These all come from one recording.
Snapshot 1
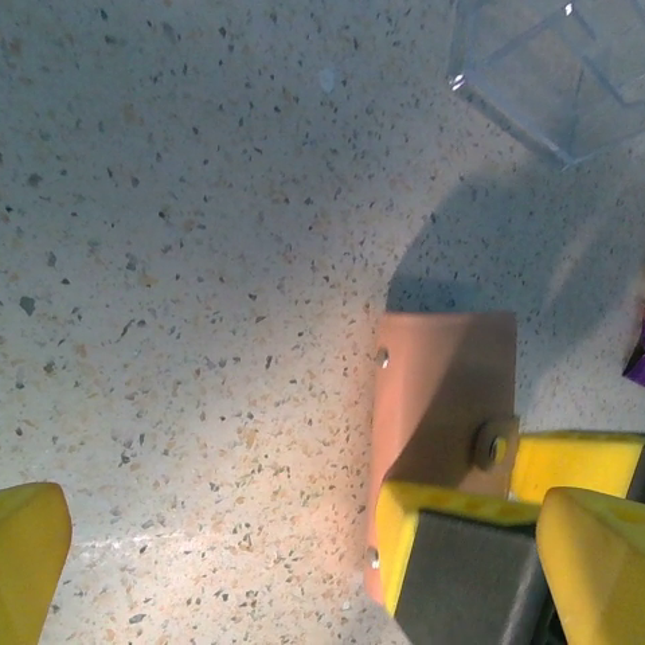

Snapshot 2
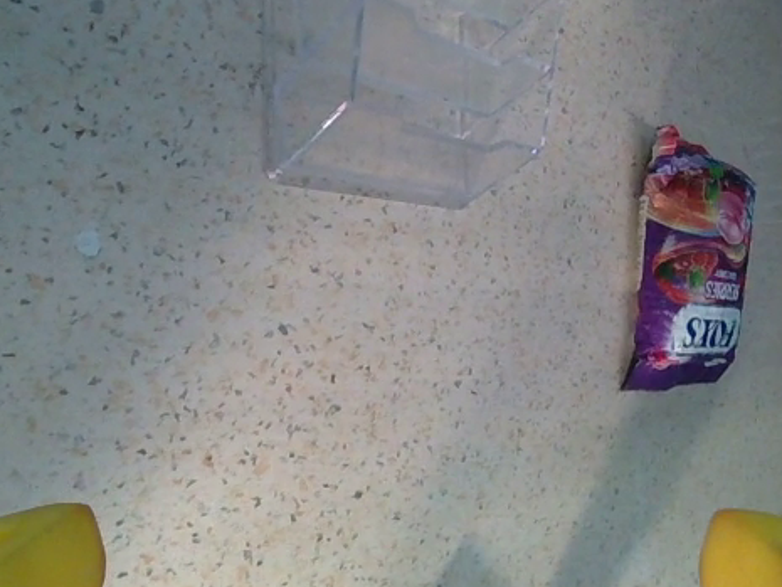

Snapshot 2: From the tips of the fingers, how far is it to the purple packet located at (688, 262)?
35 centimeters.
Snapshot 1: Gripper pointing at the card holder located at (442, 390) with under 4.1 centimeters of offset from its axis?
No.
